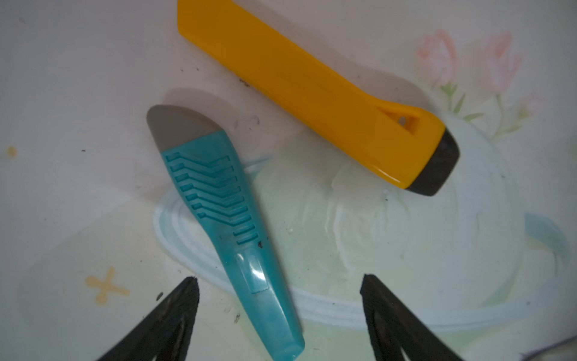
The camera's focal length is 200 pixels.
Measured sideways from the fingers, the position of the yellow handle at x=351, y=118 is 3 centimetres right.
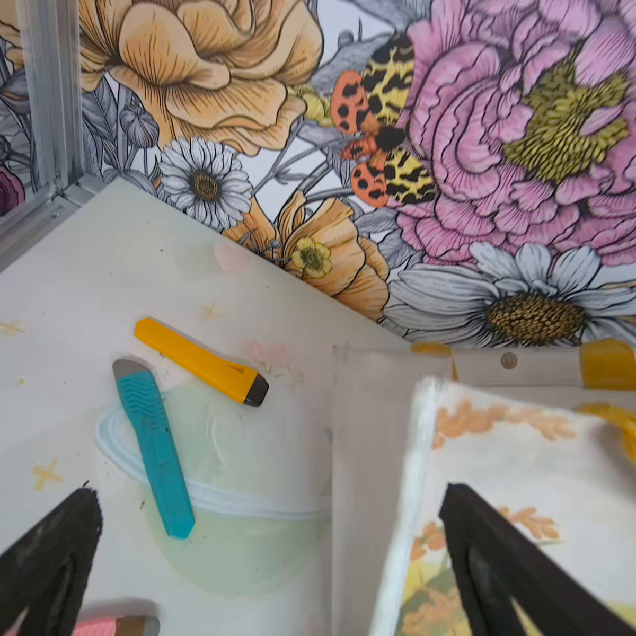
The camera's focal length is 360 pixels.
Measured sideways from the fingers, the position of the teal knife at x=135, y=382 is 13 centimetres left.
